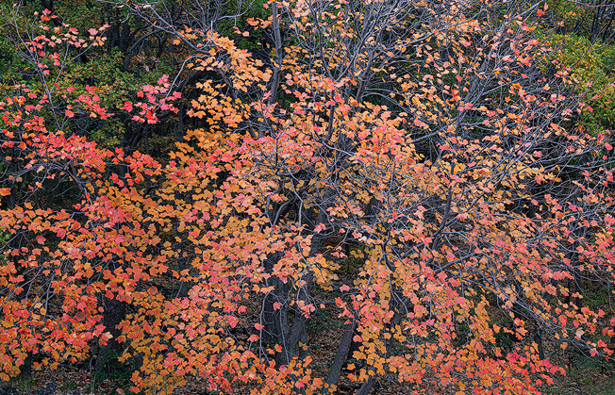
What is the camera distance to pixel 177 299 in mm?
8364

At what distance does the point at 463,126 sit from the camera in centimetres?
948

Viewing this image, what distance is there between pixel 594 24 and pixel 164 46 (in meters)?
13.3

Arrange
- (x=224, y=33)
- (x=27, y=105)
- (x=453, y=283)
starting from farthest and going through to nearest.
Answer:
1. (x=224, y=33)
2. (x=27, y=105)
3. (x=453, y=283)

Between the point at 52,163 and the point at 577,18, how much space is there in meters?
14.9

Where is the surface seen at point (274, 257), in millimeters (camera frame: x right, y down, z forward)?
(-614, 1113, 9769)

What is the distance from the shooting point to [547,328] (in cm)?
809

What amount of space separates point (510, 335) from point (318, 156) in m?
12.0

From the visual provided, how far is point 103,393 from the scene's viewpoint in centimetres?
999

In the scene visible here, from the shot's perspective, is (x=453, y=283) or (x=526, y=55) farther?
(x=526, y=55)

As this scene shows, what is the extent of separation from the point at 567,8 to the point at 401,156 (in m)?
10.6

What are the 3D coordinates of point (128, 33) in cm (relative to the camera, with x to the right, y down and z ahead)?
(-441, -406, 1299)

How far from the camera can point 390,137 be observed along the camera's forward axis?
6.91 m

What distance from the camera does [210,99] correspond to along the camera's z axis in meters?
8.47

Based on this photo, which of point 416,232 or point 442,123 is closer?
point 416,232

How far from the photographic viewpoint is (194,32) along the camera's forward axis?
10.3m

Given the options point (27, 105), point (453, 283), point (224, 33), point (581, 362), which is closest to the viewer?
point (453, 283)

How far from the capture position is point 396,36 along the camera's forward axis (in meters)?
11.0

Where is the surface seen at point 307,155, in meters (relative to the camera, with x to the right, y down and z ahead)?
(0.01, -0.64, 7.87)

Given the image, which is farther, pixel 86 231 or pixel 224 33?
pixel 224 33

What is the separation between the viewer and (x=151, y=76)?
1124 cm

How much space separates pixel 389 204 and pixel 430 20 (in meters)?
4.27

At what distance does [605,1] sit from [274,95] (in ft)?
43.4
